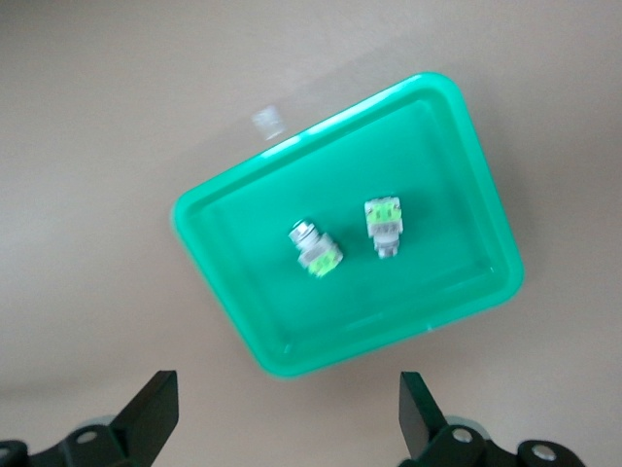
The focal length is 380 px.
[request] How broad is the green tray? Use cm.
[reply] 32.3 centimeters.
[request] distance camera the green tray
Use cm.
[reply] 36.7 centimeters.
